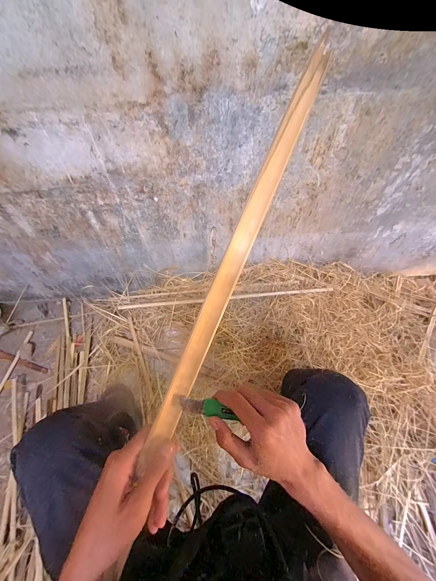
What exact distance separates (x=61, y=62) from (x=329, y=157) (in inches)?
27.90

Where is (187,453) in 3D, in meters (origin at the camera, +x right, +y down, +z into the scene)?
(-0.103, 0.545, 0.822)

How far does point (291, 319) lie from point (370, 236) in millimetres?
472

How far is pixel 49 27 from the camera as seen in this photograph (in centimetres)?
48.6

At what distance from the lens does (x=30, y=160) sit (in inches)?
26.80

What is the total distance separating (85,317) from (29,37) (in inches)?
36.39

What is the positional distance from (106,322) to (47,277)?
12.56 inches

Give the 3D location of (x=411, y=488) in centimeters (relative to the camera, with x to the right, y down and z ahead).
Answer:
(59.0, 60.2, 74.6)

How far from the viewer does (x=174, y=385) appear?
0.305 metres

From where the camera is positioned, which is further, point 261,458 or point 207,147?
point 207,147

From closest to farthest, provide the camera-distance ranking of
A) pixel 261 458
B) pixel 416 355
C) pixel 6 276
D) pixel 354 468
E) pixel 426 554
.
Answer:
pixel 261 458
pixel 354 468
pixel 426 554
pixel 416 355
pixel 6 276

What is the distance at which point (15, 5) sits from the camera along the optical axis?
46.2 centimetres

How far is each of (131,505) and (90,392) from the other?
2.686 feet

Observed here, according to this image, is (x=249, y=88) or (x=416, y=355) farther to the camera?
(x=416, y=355)

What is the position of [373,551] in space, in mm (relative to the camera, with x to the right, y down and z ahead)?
(188, 314, 295)

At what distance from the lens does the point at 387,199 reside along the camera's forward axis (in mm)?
866

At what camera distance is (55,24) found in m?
0.484

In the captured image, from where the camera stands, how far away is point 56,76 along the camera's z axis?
54.8 cm

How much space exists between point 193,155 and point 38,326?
102.2 centimetres

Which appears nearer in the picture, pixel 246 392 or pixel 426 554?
pixel 246 392

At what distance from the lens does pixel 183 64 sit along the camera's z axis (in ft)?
1.795

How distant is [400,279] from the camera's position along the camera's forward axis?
3.842ft

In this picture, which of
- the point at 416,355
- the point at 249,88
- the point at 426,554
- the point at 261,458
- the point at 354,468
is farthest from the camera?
the point at 416,355
